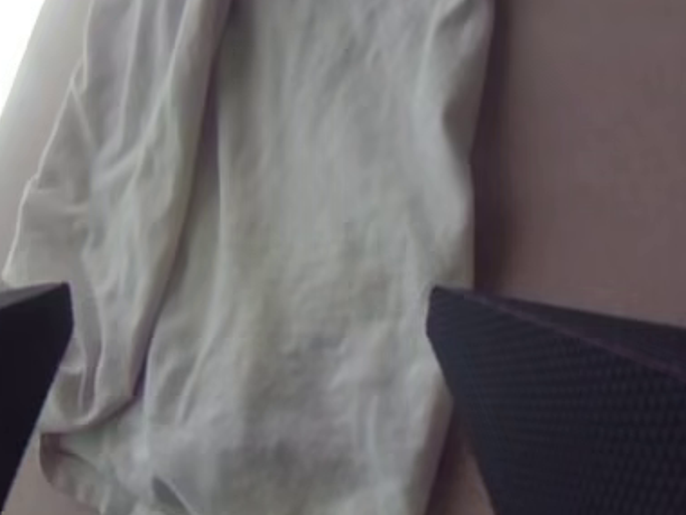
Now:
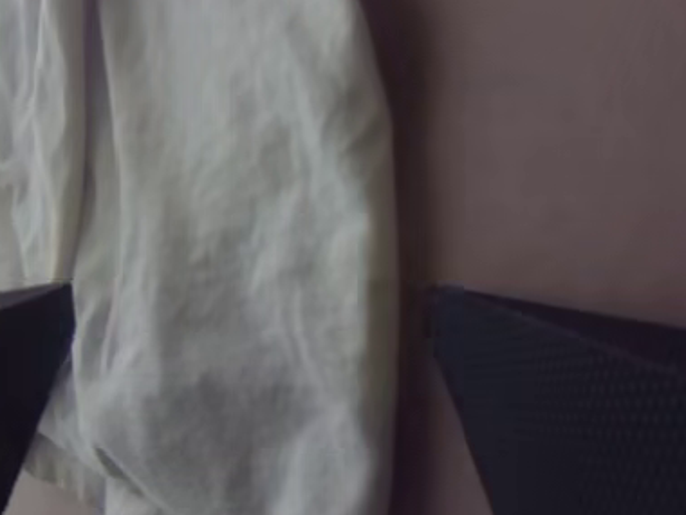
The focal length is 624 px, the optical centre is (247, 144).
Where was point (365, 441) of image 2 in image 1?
[405, 508]
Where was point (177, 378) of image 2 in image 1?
[257, 440]
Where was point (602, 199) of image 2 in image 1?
hidden
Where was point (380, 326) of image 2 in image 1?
[435, 432]
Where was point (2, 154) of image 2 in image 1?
[79, 196]
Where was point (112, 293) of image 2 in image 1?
[196, 356]
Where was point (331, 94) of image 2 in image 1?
[437, 268]
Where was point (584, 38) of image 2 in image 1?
[618, 280]
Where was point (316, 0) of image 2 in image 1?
[438, 193]
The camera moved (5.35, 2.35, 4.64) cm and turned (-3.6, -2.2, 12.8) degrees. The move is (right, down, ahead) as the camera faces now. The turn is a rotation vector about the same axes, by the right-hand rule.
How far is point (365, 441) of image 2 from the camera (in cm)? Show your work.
In image 1: (405, 508)
Lens distortion: too large to triangulate
Estimated depth ≈ 12.7 cm
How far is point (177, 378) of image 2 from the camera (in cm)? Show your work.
In image 1: (257, 440)
Lens distortion: too large to triangulate
Estimated depth ≈ 17.8 cm
